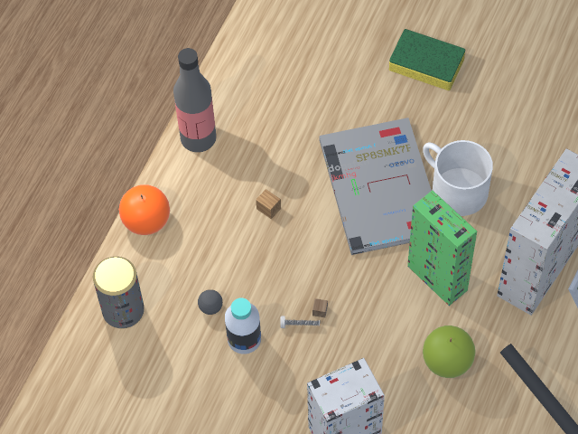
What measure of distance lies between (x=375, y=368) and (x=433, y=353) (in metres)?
0.105

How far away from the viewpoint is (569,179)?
2.367 meters

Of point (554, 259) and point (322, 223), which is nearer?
point (554, 259)

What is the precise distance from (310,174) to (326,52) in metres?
0.245

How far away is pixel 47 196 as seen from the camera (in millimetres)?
3512

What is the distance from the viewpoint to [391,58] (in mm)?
2707

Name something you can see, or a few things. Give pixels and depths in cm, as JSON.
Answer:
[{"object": "bottle", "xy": [243, 326], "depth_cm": 240.6}, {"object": "can", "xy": [118, 292], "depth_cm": 239.9}]

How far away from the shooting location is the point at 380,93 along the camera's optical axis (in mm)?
2710

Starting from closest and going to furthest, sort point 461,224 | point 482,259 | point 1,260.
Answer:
point 461,224 → point 482,259 → point 1,260

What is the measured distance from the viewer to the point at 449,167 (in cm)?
262.1

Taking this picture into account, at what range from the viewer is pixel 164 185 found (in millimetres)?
2629

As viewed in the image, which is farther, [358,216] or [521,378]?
[358,216]

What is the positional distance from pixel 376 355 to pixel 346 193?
0.285 metres

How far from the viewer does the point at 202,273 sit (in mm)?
2547

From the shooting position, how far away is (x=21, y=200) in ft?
11.512

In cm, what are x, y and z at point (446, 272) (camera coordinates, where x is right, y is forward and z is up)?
(23.8, 243.4, -8.4)

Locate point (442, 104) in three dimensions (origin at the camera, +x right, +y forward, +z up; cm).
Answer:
(25.8, 269.6, 18.8)

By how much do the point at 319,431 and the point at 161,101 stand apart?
1.450 meters
